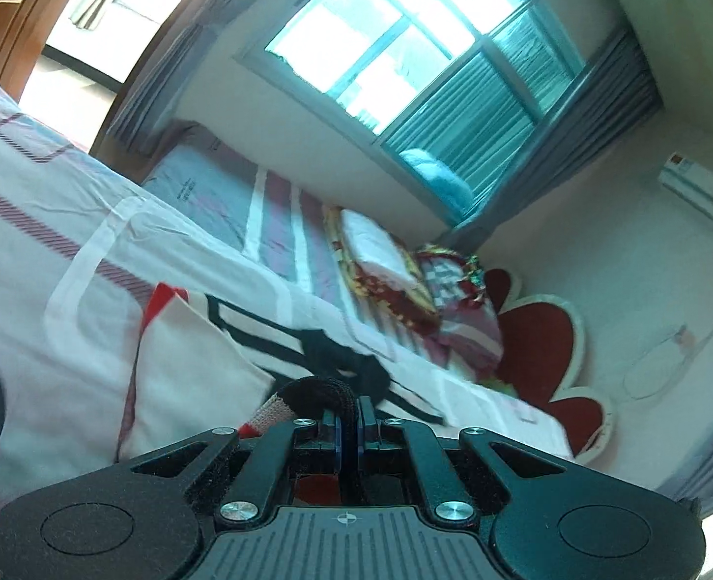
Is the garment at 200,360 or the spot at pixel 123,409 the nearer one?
the spot at pixel 123,409
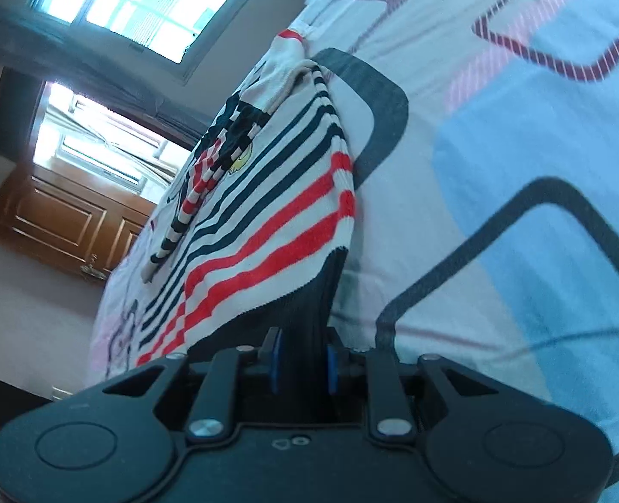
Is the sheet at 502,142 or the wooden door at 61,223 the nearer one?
the sheet
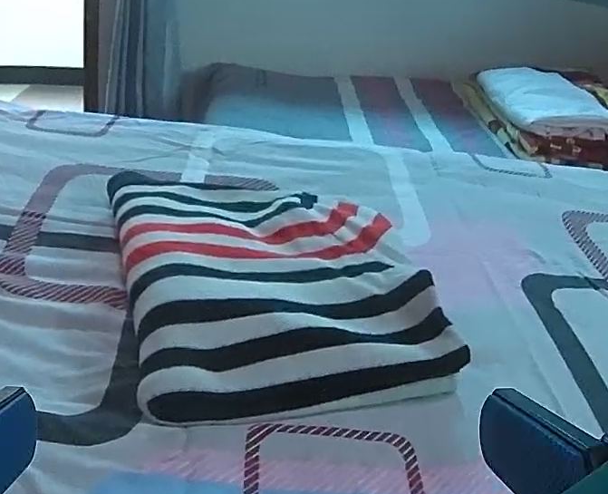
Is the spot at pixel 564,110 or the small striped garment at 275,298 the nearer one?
the small striped garment at 275,298
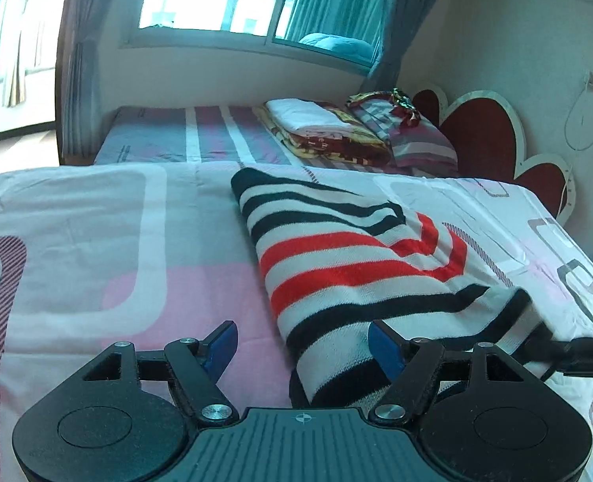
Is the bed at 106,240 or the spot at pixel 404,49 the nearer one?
the bed at 106,240
